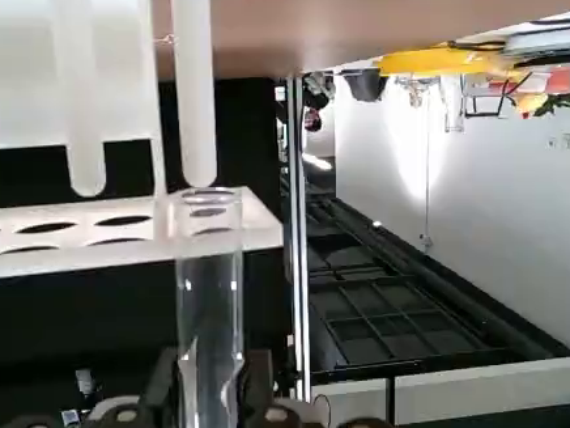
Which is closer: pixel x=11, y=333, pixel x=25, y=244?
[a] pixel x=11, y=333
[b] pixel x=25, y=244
b

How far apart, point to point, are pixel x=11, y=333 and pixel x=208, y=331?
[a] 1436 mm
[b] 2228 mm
a

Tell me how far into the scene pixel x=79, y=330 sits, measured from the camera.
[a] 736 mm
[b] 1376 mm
b

